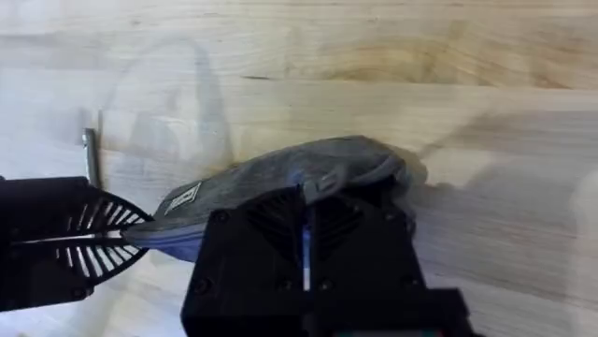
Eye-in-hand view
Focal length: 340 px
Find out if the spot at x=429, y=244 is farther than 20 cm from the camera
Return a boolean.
True
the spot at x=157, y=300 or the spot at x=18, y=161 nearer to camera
The spot at x=157, y=300
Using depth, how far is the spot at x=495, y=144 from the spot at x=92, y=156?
~41.9 cm
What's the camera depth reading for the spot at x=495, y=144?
~23.8 cm
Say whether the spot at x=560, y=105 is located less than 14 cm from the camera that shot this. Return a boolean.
False
